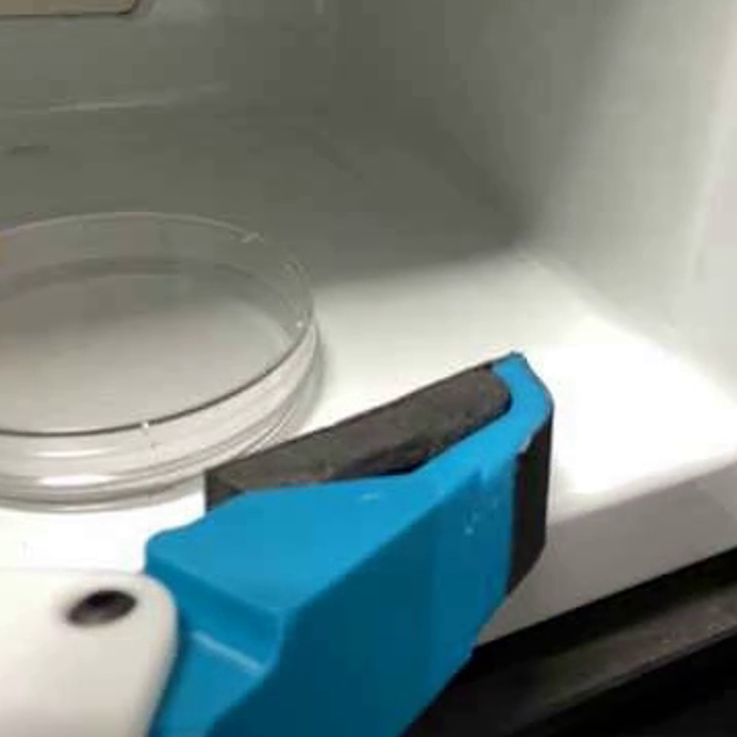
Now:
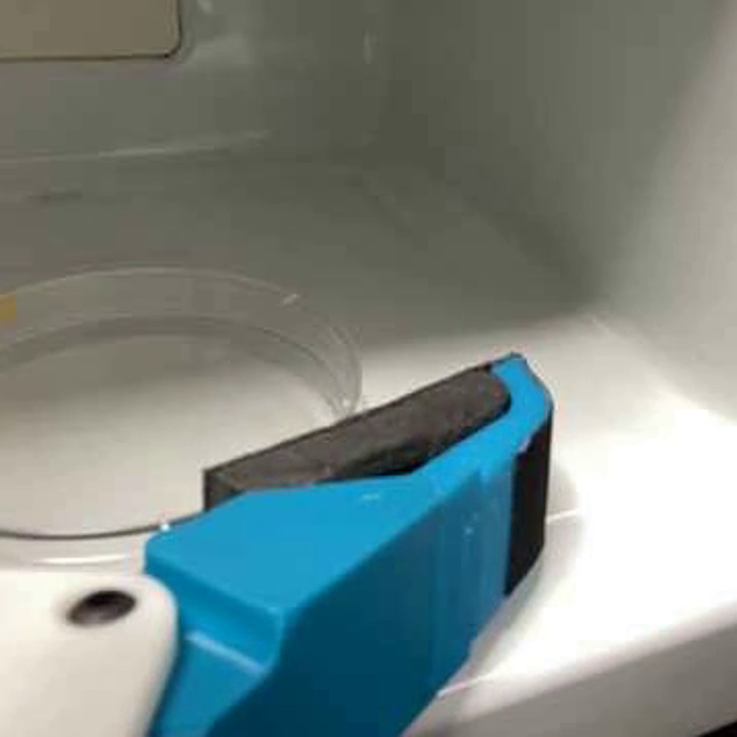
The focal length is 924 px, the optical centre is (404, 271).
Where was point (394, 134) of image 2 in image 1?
[346, 86]
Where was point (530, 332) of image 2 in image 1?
[468, 266]
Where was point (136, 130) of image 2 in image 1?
[99, 84]
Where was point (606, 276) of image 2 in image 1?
[536, 214]
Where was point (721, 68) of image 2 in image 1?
[629, 26]
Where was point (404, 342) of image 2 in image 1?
[355, 276]
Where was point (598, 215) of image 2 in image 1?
[529, 158]
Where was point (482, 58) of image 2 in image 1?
[426, 14]
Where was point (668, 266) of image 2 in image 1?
[588, 203]
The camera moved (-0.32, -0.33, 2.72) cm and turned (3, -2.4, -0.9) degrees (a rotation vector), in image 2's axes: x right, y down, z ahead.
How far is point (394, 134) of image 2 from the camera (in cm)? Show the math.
Same point in image 1: (346, 86)
Lens distortion: small
Corrected for the turn = (346, 86) rotated by (-3, 2.4, 0.9) degrees = (388, 136)
Parallax in x = 388 - 394 = -6 px, too small to triangulate
Depth by eye ≈ 39.9 cm
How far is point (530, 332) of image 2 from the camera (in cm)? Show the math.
Same point in image 1: (468, 266)
Lens distortion: small
Corrected for the turn = (468, 266) rotated by (-3, 2.4, 0.9) degrees = (507, 316)
Parallax in x = 507 - 530 = -23 px
Pixels from centre = 507 - 404 = 103 px
Depth = (focal length * move right - pixels from centre * move ahead) / parallax = (924 * (-0.32) - 103 * 2.72) / (-23) = (-295.68 - 280.16) / (-23) = -575.84 / (-23) = 25.0 cm
